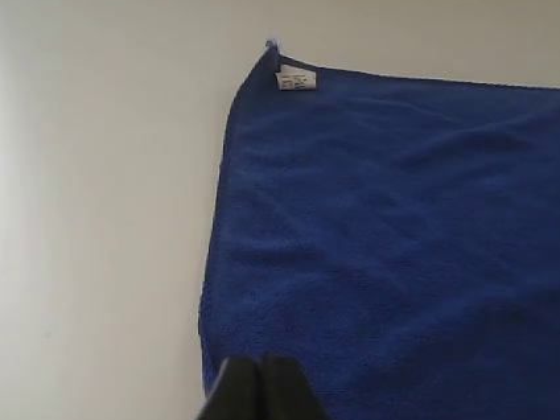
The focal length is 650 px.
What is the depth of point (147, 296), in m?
0.288
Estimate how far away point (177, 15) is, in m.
0.492
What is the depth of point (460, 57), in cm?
46.4
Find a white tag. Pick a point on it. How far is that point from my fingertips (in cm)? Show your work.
Where the fingertips would meet: at (258, 404), depth ≈ 12.0 cm
White tag: at (295, 78), depth ≈ 42.0 cm
Forward = object depth − fingertip depth = 42.0 − 12.0 = 30.0 cm
Right of the fingertips ≈ 2.8 cm
Down from the fingertips ≈ -13.0 cm
Distance = √(forward² + right² + down²) = √(30.0² + 2.8² + (-13.0)²) = 32.8 cm
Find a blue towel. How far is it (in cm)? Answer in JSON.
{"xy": [453, 246], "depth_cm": 32.0}
